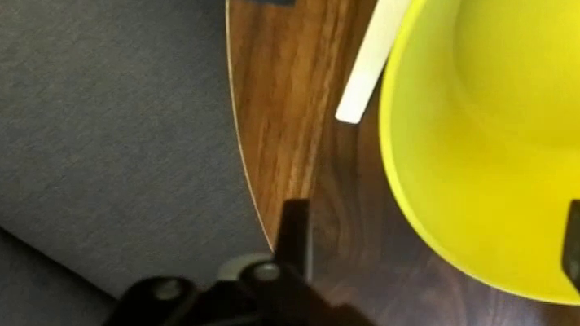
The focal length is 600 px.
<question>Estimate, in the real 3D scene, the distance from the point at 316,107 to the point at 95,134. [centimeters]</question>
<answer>~85.4 cm.</answer>
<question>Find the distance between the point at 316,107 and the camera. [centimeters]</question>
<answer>~25.2 cm.</answer>
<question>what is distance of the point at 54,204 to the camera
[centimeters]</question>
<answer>~113.1 cm.</answer>
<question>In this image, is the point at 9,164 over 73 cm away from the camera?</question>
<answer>Yes.</answer>
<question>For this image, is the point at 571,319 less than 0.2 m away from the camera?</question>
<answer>No.</answer>
